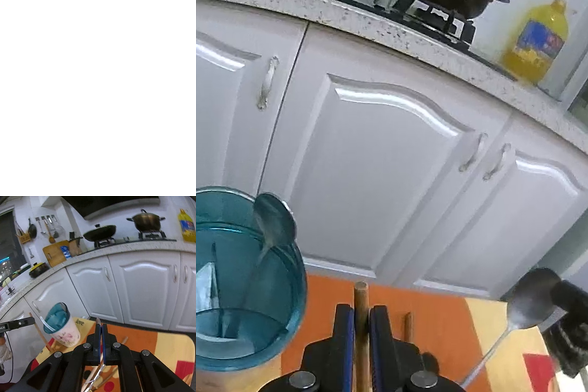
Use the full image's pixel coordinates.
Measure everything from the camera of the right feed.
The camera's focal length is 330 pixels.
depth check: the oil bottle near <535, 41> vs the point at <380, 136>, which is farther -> the oil bottle near <535, 41>
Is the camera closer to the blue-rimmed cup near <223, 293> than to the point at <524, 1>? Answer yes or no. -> yes
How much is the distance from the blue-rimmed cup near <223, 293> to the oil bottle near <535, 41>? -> 114.3 cm
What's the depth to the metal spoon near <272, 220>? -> 21.6 cm
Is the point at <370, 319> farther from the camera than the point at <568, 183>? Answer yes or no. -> no
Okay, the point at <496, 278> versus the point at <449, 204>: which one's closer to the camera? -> the point at <449, 204>
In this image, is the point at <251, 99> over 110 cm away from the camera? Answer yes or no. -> no
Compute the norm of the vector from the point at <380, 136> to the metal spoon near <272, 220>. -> 47.2 cm
